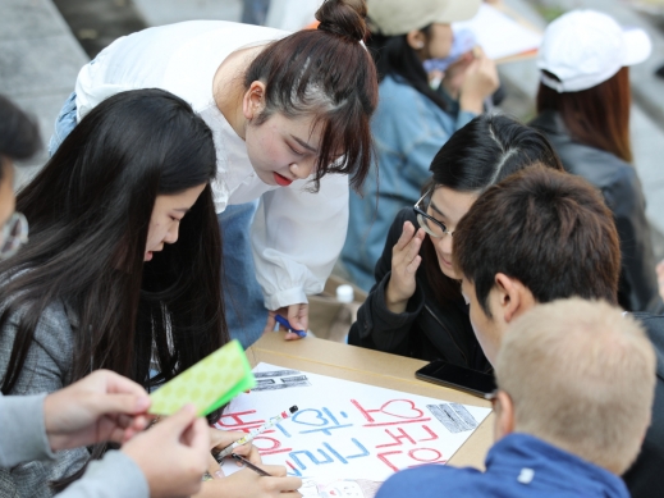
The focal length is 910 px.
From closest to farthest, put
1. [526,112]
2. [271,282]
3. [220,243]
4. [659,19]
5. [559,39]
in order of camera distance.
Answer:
1. [220,243]
2. [271,282]
3. [559,39]
4. [526,112]
5. [659,19]

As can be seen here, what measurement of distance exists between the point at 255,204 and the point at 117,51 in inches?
22.3

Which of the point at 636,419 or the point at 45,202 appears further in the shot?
the point at 45,202

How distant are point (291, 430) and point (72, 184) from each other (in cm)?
66

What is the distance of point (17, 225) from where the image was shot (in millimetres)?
1248

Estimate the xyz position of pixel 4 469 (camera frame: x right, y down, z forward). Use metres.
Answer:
(-0.62, 0.42, 1.71)

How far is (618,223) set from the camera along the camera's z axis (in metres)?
2.83

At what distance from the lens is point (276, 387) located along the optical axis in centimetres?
197

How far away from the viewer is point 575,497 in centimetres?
115

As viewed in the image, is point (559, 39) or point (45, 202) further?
point (559, 39)

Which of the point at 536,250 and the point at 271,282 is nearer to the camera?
the point at 536,250

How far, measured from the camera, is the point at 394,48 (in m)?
3.21

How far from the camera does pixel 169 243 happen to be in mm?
2023

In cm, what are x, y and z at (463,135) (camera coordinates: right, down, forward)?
(32, -28, 225)

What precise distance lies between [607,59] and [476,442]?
1.70 meters

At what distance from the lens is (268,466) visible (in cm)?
169

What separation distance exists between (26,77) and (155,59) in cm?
194

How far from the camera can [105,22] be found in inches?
184

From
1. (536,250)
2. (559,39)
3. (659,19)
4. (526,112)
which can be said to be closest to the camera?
(536,250)

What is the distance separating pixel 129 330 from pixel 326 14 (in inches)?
35.8

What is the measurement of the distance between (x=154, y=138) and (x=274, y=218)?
911mm

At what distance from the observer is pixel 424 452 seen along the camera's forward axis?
70.5 inches

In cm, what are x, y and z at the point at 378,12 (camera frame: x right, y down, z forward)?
(16, -84, 322)
